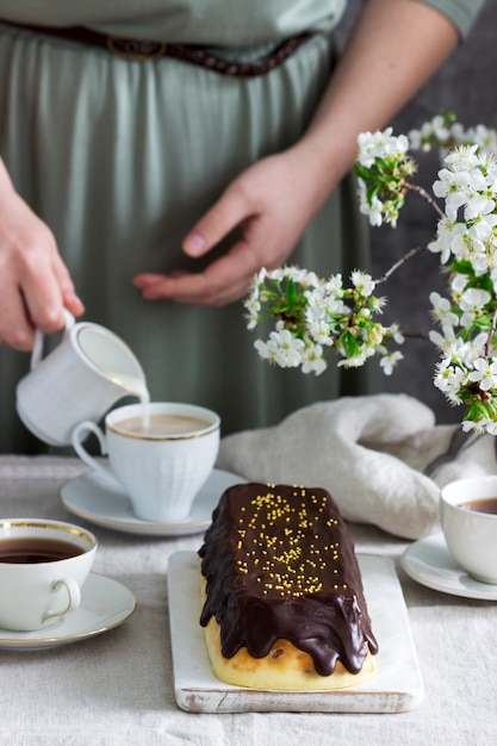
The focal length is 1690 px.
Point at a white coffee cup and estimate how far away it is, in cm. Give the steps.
Pixel: (156, 454)
Edge pixels: (73, 439), (212, 466)
Size in pixels = √((212 - 73)² + (466 - 439)²) = 142 px
Actual size ≈ 10.7 cm
Distance from the camera = focal length × actual size / size in pixels = 1690 × 10.7 / 142 = 127.3 cm
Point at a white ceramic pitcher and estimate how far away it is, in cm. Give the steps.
Pixel: (76, 380)
Edge pixels: (23, 421), (125, 344)
Size in pixels = √((125 - 23)² + (421 - 344)²) = 128 px
Actual size ≈ 10.1 cm
Distance from the camera = focal length × actual size / size in pixels = 1690 × 10.1 / 128 = 133.4 cm
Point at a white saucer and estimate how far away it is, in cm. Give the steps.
Pixel: (119, 508)
Edge pixels: (62, 501), (241, 482)
Size in pixels = √((241 - 62)² + (501 - 482)²) = 180 px
Actual size ≈ 14.0 cm
Distance from the camera = focal length × actual size / size in pixels = 1690 × 14.0 / 180 = 131.4 cm
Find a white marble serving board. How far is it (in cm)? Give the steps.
Pixel: (243, 700)
Edge pixels: (172, 647), (415, 657)
Size in pixels = √((415 - 172)² + (657 - 647)²) = 243 px
Actual size ≈ 15.0 cm
Distance from the camera = focal length × actual size / size in pixels = 1690 × 15.0 / 243 = 104.3 cm
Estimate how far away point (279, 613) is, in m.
1.025
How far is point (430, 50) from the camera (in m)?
1.578
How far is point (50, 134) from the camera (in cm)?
155.2
